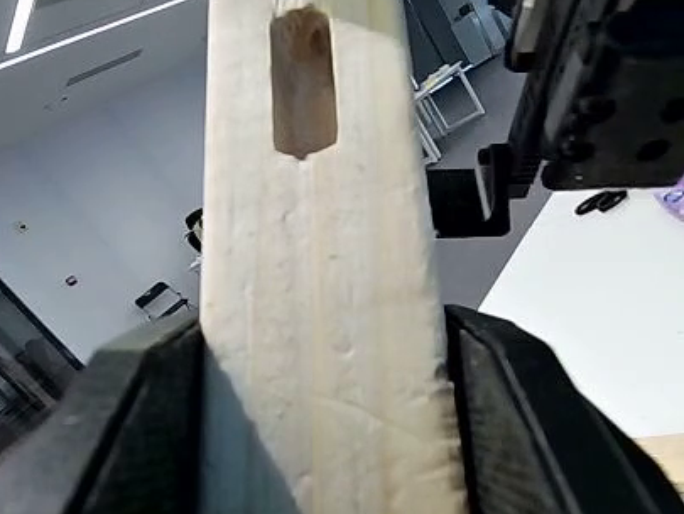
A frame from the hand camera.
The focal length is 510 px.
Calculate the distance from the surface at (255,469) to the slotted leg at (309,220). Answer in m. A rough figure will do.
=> 0.04
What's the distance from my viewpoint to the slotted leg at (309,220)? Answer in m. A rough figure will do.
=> 0.09
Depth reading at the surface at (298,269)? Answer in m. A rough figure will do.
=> 0.09
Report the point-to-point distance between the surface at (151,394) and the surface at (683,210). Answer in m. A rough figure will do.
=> 0.77
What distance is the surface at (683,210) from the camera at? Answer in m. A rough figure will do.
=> 0.67
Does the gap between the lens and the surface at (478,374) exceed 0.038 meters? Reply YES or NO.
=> YES
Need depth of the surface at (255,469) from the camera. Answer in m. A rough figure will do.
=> 0.07
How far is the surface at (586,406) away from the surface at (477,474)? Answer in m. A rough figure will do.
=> 0.02
